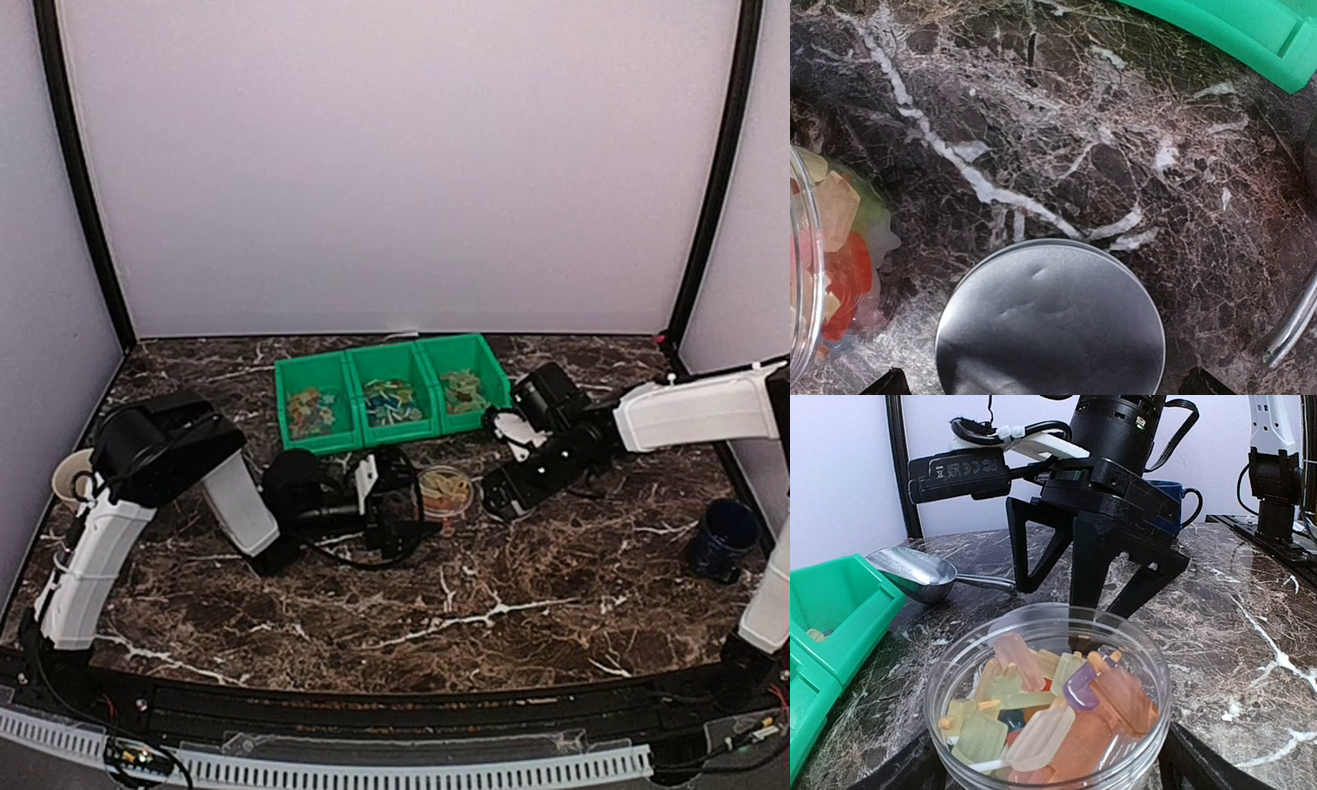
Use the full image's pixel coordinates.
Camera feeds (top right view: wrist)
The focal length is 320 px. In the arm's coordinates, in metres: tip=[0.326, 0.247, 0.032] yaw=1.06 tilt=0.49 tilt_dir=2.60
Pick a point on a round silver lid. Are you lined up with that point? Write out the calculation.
Round silver lid: at (1052, 354)
Where the gripper would land: (1045, 379)
Offset right in the image ≈ 0.003 m
Offset up in the image ≈ 0.010 m
Image right, in the arm's axes = (cos(yaw), sin(yaw)) = (cos(1.06), sin(1.06)) = (0.489, 0.872)
Image up, in the arm's axes = (-sin(yaw), cos(yaw)) = (-0.872, 0.489)
Move = offset right × image right + offset up × image up = 0.003 × (0.489, 0.872) + 0.010 × (-0.872, 0.489) = (-0.007, 0.008) m
Target = tip + move = (0.326, 0.247) + (-0.007, 0.008) = (0.319, 0.255) m
Distance to move = √((-0.007)² + 0.008²) = 0.011 m
Lined up (within 0.02 m)? 0.011 < 0.02, so yes
